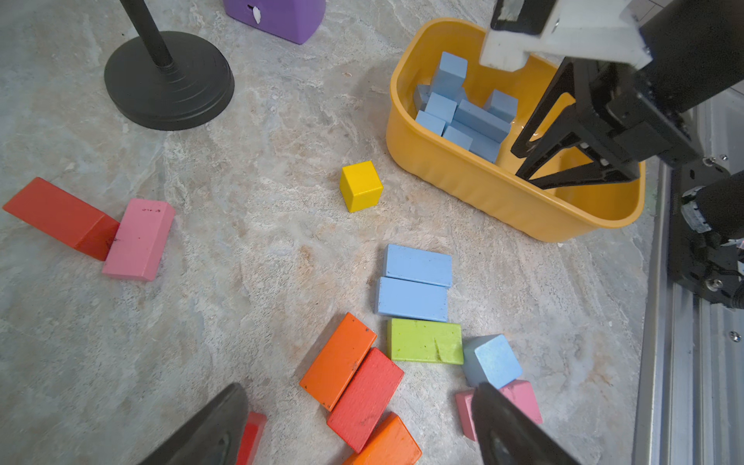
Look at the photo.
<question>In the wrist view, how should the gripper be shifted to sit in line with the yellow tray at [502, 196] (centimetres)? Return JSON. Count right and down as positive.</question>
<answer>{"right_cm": 12.3, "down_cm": -1.8}</answer>
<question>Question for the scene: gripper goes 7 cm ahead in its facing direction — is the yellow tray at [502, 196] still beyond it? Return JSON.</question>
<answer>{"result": true}</answer>
